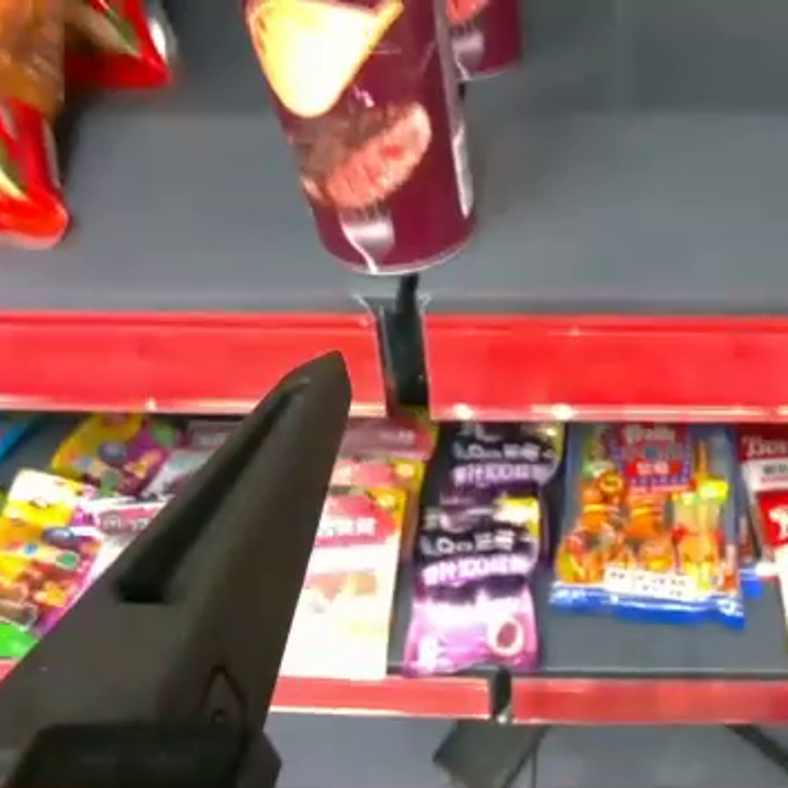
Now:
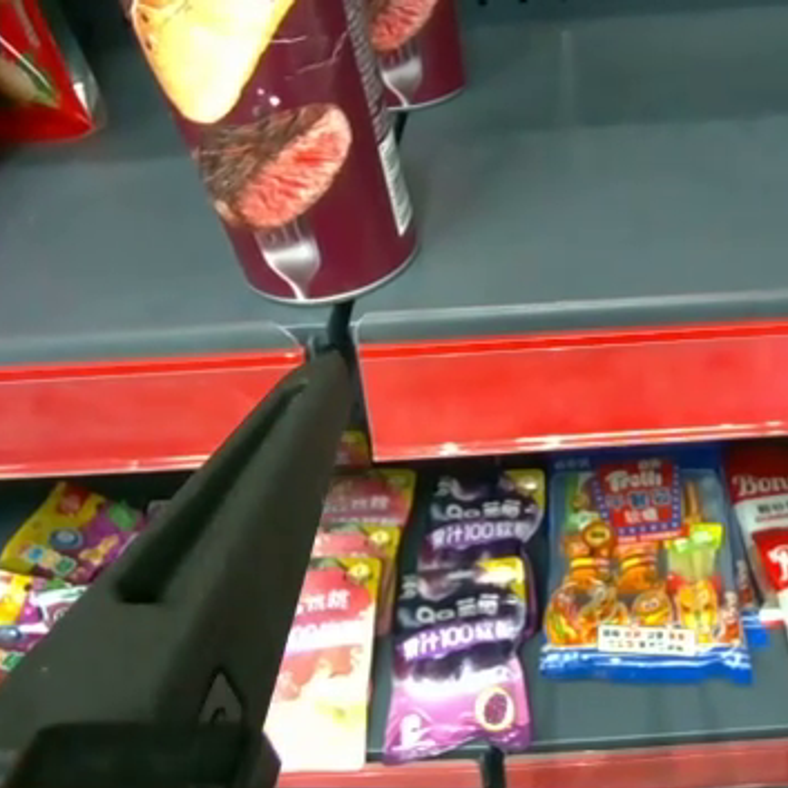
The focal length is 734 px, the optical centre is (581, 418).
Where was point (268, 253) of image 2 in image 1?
[348, 228]
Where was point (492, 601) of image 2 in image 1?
[508, 537]
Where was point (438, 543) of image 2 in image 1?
[460, 480]
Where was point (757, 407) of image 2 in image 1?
[772, 393]
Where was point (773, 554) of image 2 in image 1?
[774, 513]
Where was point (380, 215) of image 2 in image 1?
[448, 199]
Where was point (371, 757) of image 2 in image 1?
[391, 670]
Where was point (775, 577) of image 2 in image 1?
[774, 534]
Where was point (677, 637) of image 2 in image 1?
[678, 583]
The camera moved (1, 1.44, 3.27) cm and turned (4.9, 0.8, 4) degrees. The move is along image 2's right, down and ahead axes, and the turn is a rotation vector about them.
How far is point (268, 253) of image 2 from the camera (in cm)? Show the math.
Match in image 1: (348, 228)
Lens distortion: small
Without the rotation = (348, 228) rotated by (-4.9, -0.8, -4) degrees = (330, 310)
Disparity in x = 330 - 268 = 62 px
Pixels from centre = 330 - 581 = -251 px
Depth = (focal length · move right - pixels from centre · move ahead) / disparity = (734 · 1 - (-251) · 3.27) / 62 = (734 - (-820.77)) / 62 = 1554.77 / 62 = 25.1 cm
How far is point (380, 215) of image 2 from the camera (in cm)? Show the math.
Match in image 1: (448, 199)
Lens distortion: small
Without the rotation = (448, 199) rotated by (-4.9, -0.8, -4) degrees = (428, 275)
Disparity in y = 275 - 215 = 60 px
Pixels from centre = 275 - 418 = -143 px
Depth = (focal length · move down - pixels from centre · move ahead) / disparity = (734 · 1.44 - (-143) · 3.27) / 60 = (1056.96 - (-467.61)) / 60 = 1524.57 / 60 = 25.4 cm
